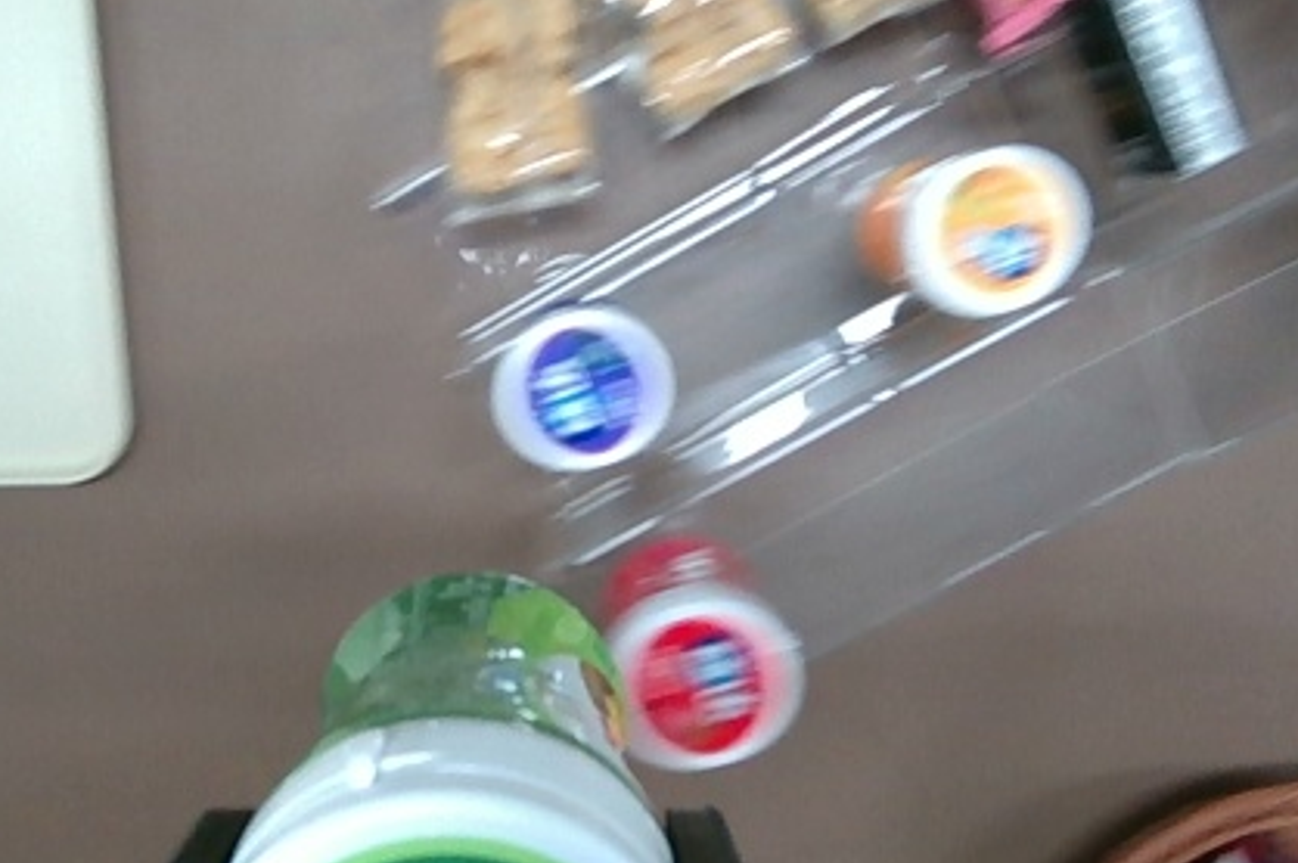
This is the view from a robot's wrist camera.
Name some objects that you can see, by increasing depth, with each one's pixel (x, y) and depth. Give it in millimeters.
orange white gum bottle: [712, 675]; 363 mm
orange white gum bottle: [998, 231]; 395 mm

